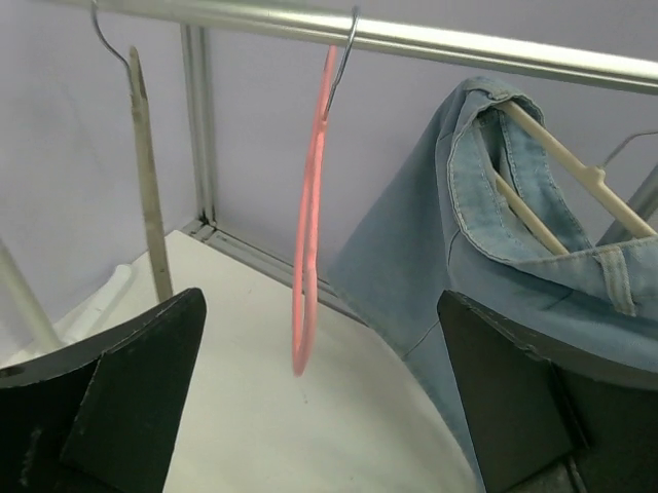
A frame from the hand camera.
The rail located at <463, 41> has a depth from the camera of 252 mm.
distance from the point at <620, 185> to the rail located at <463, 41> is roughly 360 mm
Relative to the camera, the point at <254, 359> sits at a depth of 644 mm.
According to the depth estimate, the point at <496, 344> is 104 mm from the camera.
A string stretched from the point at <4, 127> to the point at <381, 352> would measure 604 mm.
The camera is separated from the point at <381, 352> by 690 mm.
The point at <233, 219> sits 872 mm from the camera.
